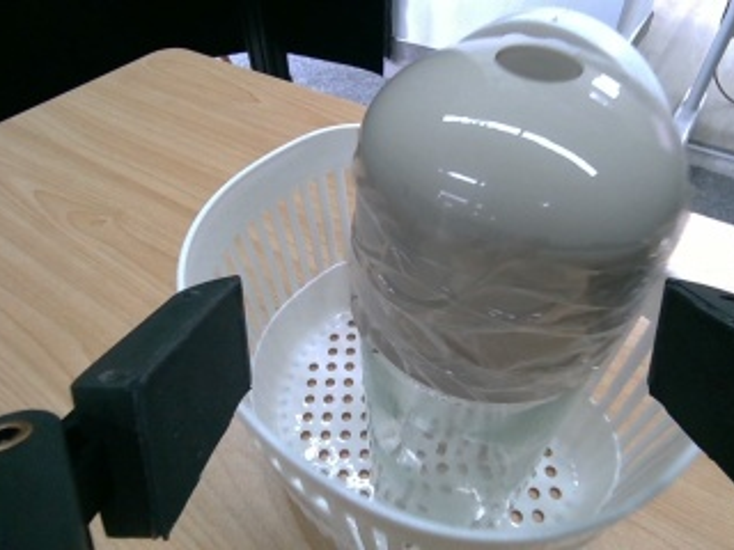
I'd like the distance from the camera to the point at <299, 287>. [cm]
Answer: Roughly 23.1 cm
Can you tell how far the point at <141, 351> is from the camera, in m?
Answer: Roughly 0.070 m
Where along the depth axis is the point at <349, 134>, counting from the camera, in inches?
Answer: Roughly 7.9 in
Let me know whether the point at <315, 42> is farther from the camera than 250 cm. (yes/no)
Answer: No
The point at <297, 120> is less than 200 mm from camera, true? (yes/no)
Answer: No
